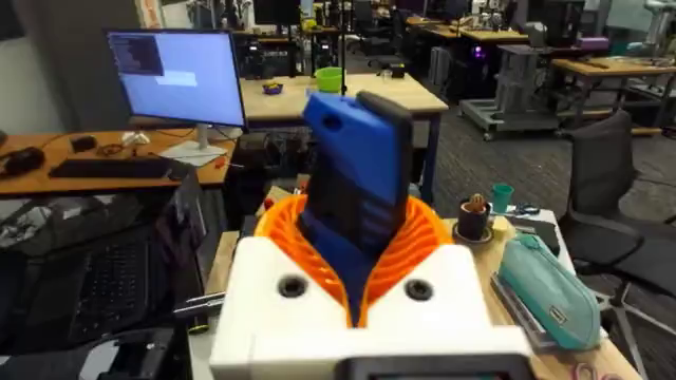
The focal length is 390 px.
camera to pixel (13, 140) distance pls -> 197.4 cm
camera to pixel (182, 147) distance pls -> 198.0 cm
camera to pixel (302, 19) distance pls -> 547.6 cm
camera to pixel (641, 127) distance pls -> 429.5 cm
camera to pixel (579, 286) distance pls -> 67.3 cm
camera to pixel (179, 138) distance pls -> 207.1 cm
